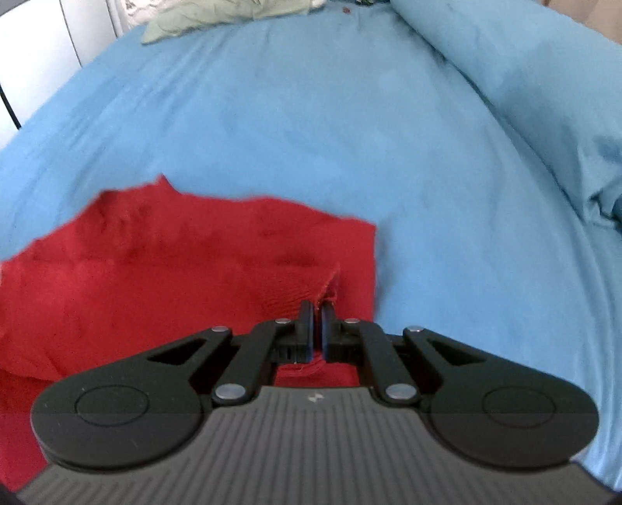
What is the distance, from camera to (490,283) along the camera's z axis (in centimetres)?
21.1

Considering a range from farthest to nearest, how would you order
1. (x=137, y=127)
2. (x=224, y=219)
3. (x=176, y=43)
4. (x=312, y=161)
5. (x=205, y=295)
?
(x=176, y=43), (x=137, y=127), (x=312, y=161), (x=224, y=219), (x=205, y=295)

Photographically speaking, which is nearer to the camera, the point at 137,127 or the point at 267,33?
the point at 137,127

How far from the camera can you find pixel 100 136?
14.40 inches

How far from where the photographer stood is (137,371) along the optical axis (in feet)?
0.198

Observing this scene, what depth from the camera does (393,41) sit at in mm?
509

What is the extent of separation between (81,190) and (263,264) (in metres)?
0.318

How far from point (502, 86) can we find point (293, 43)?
1.566 ft

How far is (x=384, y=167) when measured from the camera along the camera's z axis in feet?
0.925

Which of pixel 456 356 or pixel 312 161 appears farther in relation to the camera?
pixel 312 161

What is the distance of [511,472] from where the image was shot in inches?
1.28

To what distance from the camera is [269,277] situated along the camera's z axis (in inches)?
7.35

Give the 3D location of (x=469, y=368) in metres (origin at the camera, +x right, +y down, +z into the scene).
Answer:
(0.039, 0.029, 0.064)

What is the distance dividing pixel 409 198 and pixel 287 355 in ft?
0.685

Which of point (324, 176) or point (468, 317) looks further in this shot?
point (324, 176)

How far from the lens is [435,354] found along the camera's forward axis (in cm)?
7.6

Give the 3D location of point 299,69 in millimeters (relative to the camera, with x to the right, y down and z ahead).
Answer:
(-32, -336, 436)

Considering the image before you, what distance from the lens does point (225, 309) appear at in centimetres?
18.0

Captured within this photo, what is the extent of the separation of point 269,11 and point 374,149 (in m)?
0.800

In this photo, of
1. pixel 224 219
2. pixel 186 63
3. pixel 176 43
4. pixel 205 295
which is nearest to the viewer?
pixel 205 295

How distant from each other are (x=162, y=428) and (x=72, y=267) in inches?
11.15

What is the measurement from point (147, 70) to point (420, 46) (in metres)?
0.658

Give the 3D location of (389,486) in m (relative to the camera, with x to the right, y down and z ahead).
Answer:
(0.012, 0.037, 0.035)
